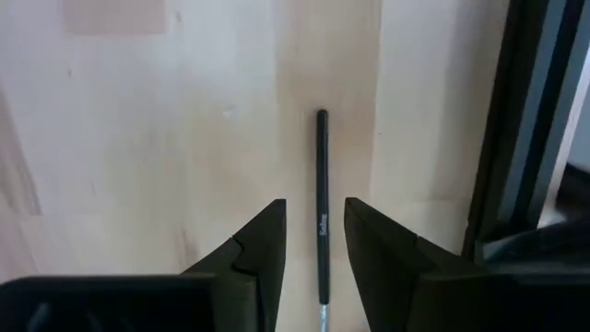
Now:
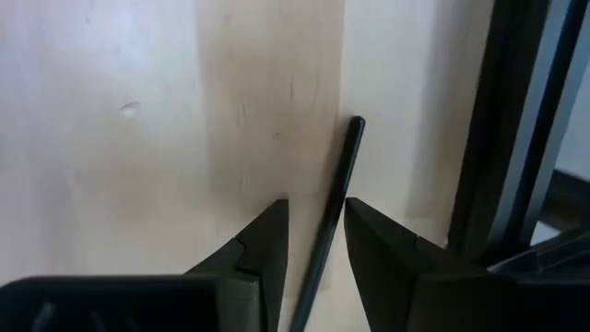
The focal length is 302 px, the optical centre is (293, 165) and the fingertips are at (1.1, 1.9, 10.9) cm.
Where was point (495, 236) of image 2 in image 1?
[504, 215]
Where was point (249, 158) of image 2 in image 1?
[309, 149]
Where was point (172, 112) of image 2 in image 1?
[256, 114]
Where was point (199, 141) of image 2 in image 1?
[274, 137]
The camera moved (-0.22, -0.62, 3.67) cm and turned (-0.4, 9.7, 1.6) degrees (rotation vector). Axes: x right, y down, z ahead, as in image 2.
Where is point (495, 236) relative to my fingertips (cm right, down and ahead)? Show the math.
In image 1: (504, 215)
Lens distortion: small
Without the rotation = (504, 215) rotated by (0.4, -9.7, -1.6) degrees = (436, 204)
Shift in x = 436 - 495 = -59 px
Pixels from centre = 436 - 293 = 143 px
Depth = (focal length * move right - pixels from centre * move ahead) / shift = (302 * (-0.22) - 143 * 3.67) / (-59) = (-66.44 - 524.81) / (-59) = -591.25 / (-59) = 10.0 cm
Right of the camera = (x - centre x) * depth / focal length = (495 - 293) * 10.0 / 302 = 6.7 cm
Down from the camera = (y - centre y) * depth / focal length = (236 - 165) * 10.0 / 302 = 2.4 cm
From the fingertips = (right, down, depth) - fingertips = (6.7, 2.4, 10.0) - (1.1, 1.9, 10.9) = (5.6, 0.5, -0.9) cm
Between the fingers? no
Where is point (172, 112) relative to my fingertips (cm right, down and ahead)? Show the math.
In image 1: (256, 114)
Lens distortion: small
Without the rotation = (256, 114) rotated by (0.4, -9.7, -1.6) degrees = (201, 112)
Shift in x = 201 - 172 = 29 px
Pixels from centre = 201 - 293 = -92 px
Depth = (focal length * move right - pixels from centre * move ahead) / shift = (302 * (-0.22) - (-92) * 3.67) / 29 = (-66.44 - (-337.64)) / 29 = 271.2 / 29 = 9.4 cm
Right of the camera = (x - centre x) * depth / focal length = (172 - 293) * 9.4 / 302 = -3.8 cm
Down from the camera = (y - centre y) * depth / focal length = (112 - 165) * 9.4 / 302 = -1.6 cm
From the fingertips = (right, down, depth) - fingertips = (-3.8, -1.6, 9.4) - (1.1, 1.9, 10.9) = (-4.9, -3.5, -1.5) cm
Between the fingers? no
